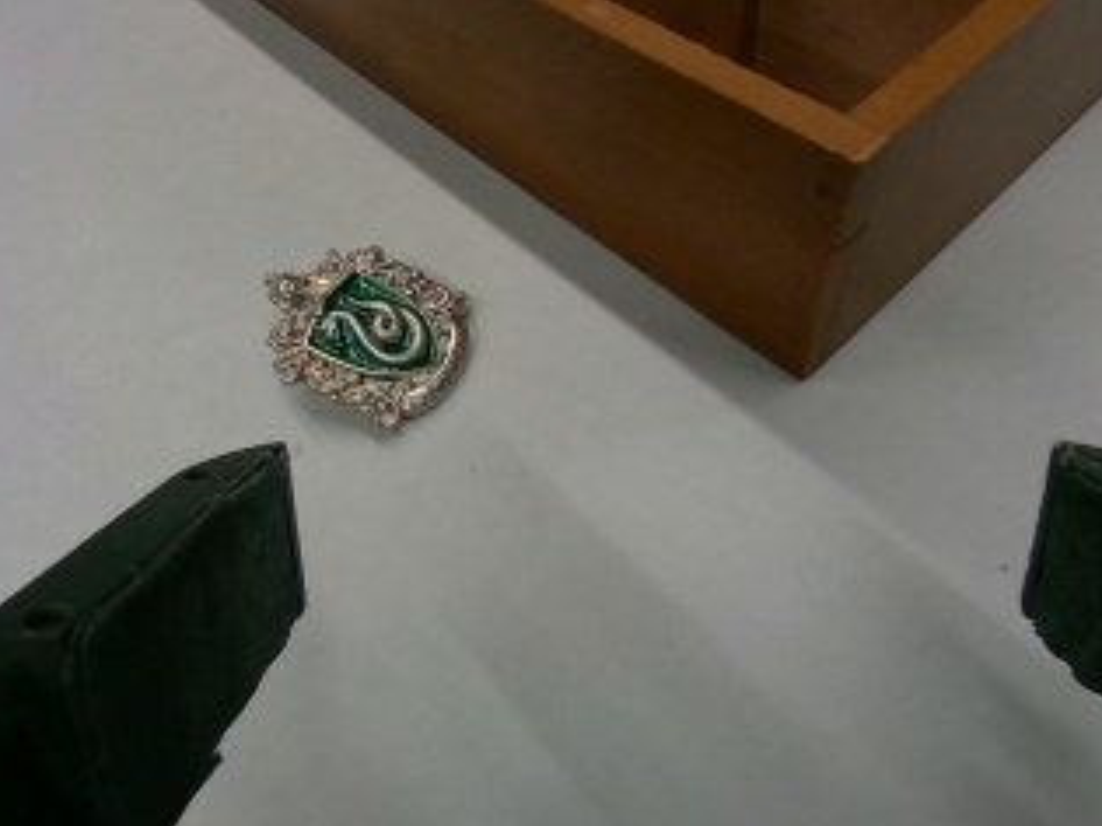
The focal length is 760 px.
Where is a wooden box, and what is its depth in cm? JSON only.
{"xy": [774, 138], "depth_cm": 10.0}
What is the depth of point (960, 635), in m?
0.11
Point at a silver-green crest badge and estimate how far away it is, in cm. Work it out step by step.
Position in the image: (365, 337)
Opposite edges: (267, 285), (458, 374)
Span in the image = sqrt((458 - 267)^2 + (374 - 285)^2) = 211 px
Actual span: about 3.8 cm
Distance = focal length * actual span / span in the image = 760 * 3.8 / 211 = 13.7 cm
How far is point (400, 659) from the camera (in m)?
0.12
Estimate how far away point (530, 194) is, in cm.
16.8
